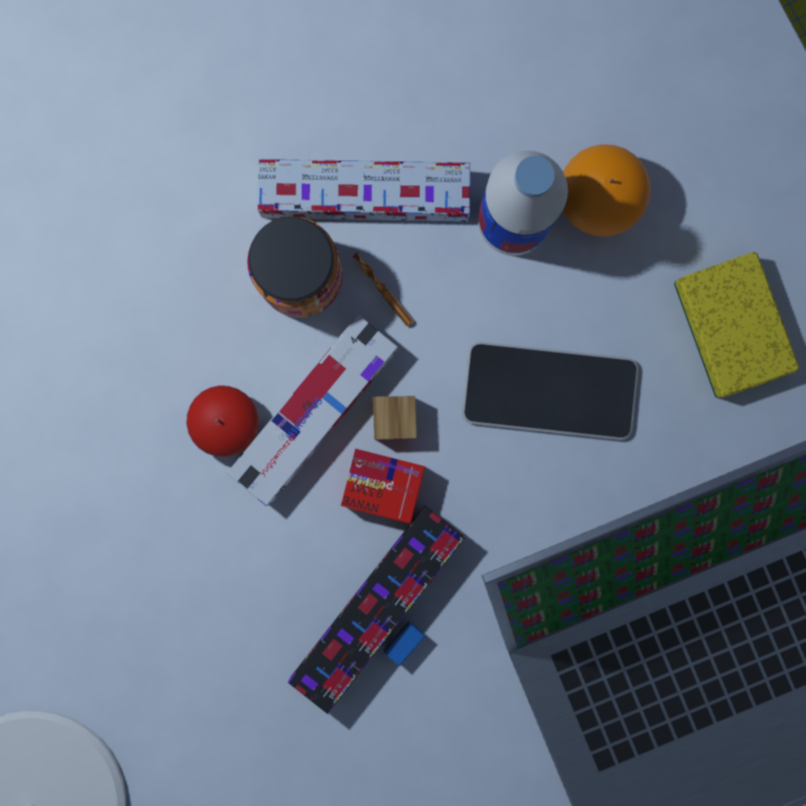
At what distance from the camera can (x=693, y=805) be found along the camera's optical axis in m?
1.20

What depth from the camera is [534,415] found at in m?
1.21

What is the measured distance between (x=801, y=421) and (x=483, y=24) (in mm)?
465

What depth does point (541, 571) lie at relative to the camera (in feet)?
3.42

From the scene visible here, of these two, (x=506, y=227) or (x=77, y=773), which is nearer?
(x=506, y=227)

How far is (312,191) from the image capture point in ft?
3.91

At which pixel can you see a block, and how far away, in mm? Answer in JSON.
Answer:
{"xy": [404, 643], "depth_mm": 1191}

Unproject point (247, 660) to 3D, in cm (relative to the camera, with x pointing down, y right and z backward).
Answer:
(23.2, -14.0, -121.2)

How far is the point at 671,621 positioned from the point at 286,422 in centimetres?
38.7

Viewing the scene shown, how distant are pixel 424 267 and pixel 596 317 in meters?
0.16

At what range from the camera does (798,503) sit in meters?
1.13

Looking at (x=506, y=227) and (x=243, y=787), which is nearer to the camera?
(x=506, y=227)

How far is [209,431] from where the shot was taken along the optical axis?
1.16 m

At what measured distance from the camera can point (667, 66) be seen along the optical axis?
4.054ft

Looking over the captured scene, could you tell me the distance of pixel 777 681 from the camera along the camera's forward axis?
47.22 inches

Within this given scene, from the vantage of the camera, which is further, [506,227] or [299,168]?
[299,168]

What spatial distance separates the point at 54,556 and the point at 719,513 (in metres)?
0.59

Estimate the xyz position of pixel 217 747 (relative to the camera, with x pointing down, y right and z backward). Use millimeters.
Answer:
(309, -167, -1208)
